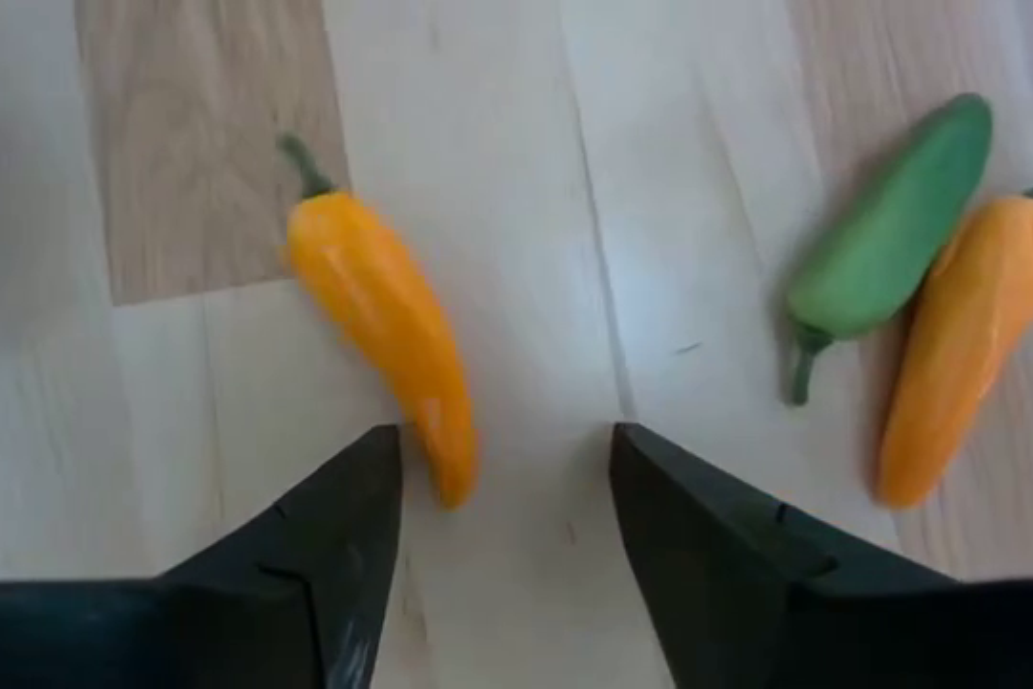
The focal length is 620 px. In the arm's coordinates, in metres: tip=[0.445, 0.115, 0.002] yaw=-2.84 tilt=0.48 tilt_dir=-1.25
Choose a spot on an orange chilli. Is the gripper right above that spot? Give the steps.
Orange chilli: at (356, 268)
Spot straight below the gripper: (507, 453)
Error right in the picture ≈ -0.025 m
Error up in the picture ≈ 0.030 m
Picture right, in the arm's axes = (cos(yaw), sin(yaw)) = (cos(-2.84), sin(-2.84)) = (-0.955, -0.297)
Picture up, in the arm's axes = (-sin(yaw), cos(yaw)) = (0.297, -0.955)
Move = error right × picture right + error up × picture up = -0.025 × (-0.955, -0.297) + 0.030 × (0.297, -0.955) = (0.033, -0.021) m
New position = tip + move = (0.445, 0.115) + (0.033, -0.021) = (0.478, 0.094) m
Distance to move = √(0.033² + (-0.021)²) = 0.039 m
Lined up (within 0.02 m)? 0.039 ≥ 0.02, so no
